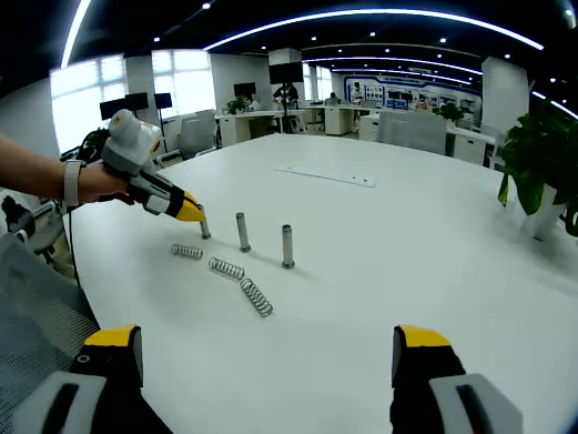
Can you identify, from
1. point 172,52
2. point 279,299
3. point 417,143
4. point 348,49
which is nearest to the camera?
point 279,299

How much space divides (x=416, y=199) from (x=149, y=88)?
525.3 cm

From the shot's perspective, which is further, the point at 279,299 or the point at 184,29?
the point at 184,29

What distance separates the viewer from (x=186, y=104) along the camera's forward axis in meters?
4.530

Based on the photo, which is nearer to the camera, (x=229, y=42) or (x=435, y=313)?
(x=435, y=313)

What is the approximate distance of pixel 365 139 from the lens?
8.801 ft

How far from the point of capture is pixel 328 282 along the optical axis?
0.276 metres

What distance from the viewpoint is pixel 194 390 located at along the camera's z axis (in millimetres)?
151

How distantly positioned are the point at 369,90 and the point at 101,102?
22.567 ft

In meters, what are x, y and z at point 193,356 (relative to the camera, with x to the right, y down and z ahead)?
(-0.090, 0.137, 0.183)

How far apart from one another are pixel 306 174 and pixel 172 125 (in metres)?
4.897

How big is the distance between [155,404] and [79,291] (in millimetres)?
259

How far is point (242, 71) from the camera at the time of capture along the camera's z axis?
5509mm

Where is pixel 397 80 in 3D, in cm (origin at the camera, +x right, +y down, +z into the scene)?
(343.3, -415.6, 569.7)

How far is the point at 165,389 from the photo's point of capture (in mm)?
146

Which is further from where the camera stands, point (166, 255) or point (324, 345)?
point (166, 255)

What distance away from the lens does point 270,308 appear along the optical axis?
0.769ft

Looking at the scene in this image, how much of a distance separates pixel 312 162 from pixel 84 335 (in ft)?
2.425

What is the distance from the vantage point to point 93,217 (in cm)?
46.6

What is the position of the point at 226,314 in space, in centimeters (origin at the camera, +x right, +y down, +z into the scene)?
(-6.7, 10.8, 23.4)

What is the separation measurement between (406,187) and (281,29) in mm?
5423

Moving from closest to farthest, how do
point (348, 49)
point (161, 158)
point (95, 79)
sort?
point (161, 158) < point (95, 79) < point (348, 49)

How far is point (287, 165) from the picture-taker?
71.4cm
